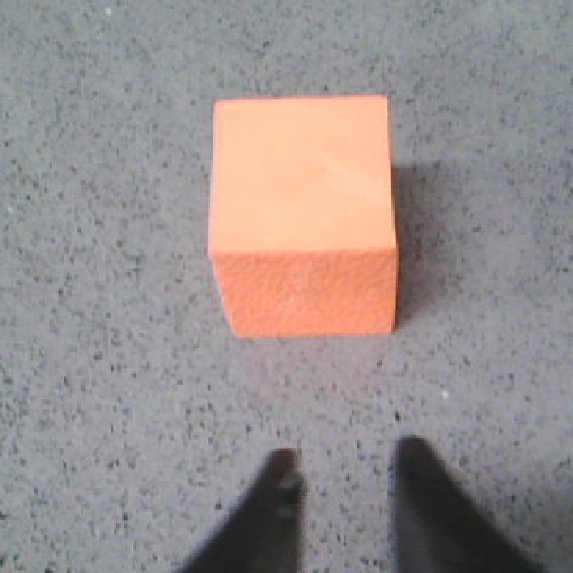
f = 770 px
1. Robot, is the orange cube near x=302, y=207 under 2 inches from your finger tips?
No
